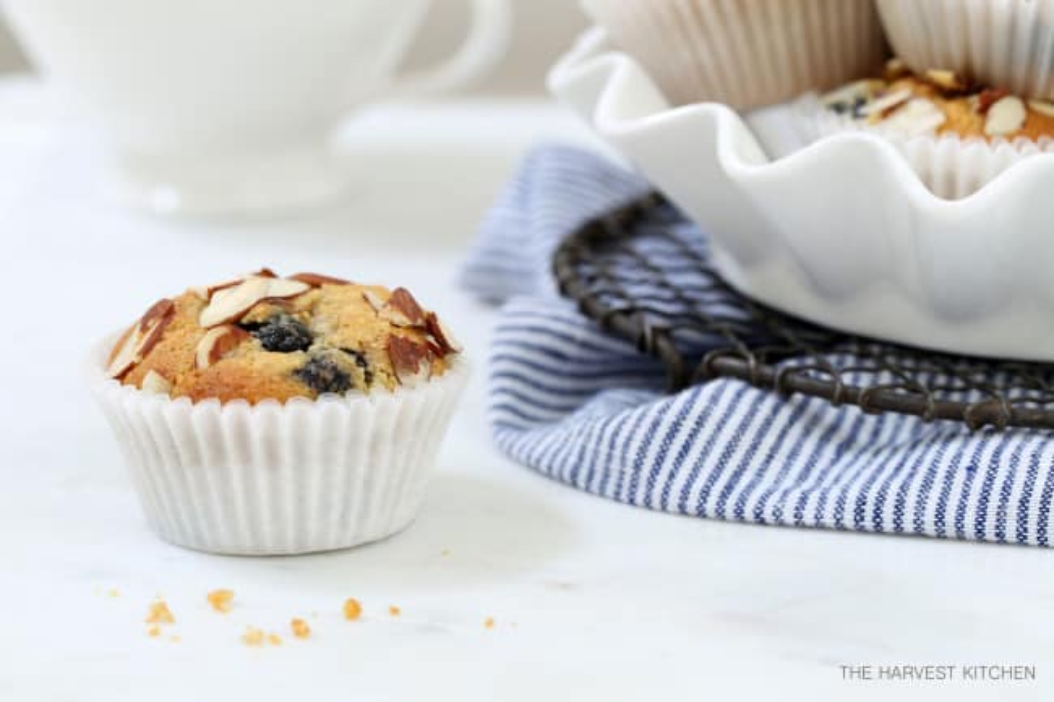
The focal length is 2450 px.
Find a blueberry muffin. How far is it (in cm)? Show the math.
Pixel: (279, 412)
Opposite edges: (111, 422), (458, 399)
Span in the image = √((458 - 111)² + (422 - 399)²) = 348 px
Actual span ≈ 6.7 cm
Depth = focal length · actual span / span in the image = 2450 · 6.7 / 348 = 47.2 cm
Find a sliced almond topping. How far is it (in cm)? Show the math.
Pixel: (247, 299)
Opposite edges: (198, 318), (304, 282)
Span in the image = √((304 - 198)² + (318 - 282)²) = 112 px
Actual span ≈ 2.2 cm
Depth = focal length · actual span / span in the image = 2450 · 2.2 / 112 = 48.1 cm
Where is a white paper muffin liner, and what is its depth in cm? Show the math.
Pixel: (279, 462)
Opposite edges: (127, 462), (432, 462)
Span in the image = 432 - 127 = 305 px
Actual span ≈ 5.8 cm
Depth = focal length · actual span / span in the image = 2450 · 5.8 / 305 = 46.6 cm
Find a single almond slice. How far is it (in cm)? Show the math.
Pixel: (140, 338)
Opposite edges: (109, 375), (172, 302)
Span in the image = √((172 - 109)² + (375 - 302)²) = 96 px
Actual span ≈ 1.9 cm
Depth = focal length · actual span / span in the image = 2450 · 1.9 / 96 = 48.5 cm
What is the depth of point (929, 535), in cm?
48.0
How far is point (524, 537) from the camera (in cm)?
48.5
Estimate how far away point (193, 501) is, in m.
0.469
